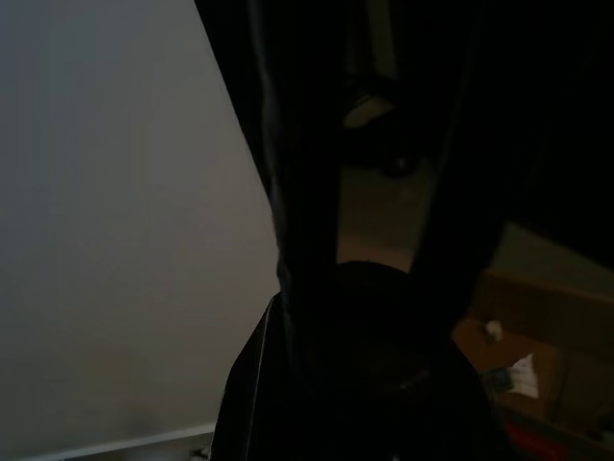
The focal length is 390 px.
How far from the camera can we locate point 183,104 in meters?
0.453

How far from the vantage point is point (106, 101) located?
1.467 feet

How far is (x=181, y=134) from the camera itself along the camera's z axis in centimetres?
47.4

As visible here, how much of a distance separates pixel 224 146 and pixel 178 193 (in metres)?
0.094

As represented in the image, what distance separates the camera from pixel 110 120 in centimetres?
46.0

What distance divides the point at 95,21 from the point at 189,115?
0.128 m

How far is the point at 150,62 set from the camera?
426 mm

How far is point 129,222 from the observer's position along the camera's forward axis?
541 mm

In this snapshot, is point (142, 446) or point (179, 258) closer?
point (179, 258)

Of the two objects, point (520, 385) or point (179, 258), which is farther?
point (520, 385)

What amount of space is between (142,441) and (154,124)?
71.9 cm

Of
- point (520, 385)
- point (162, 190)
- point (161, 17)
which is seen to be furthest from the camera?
point (520, 385)

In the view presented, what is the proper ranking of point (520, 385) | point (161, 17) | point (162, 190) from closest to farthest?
point (161, 17) < point (162, 190) < point (520, 385)

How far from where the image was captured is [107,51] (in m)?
0.417

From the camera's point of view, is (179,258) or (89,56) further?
(179,258)

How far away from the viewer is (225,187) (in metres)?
0.517

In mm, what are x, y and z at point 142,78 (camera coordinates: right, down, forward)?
(-181, -166, 435)

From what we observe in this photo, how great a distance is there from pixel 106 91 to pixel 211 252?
0.249 meters

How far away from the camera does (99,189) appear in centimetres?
51.1

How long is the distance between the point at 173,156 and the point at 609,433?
33.93 inches

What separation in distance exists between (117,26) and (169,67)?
62mm

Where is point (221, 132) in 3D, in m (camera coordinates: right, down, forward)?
(-0.101, -0.115, 0.475)

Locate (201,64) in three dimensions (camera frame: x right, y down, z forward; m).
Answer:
(-0.113, -0.179, 0.429)
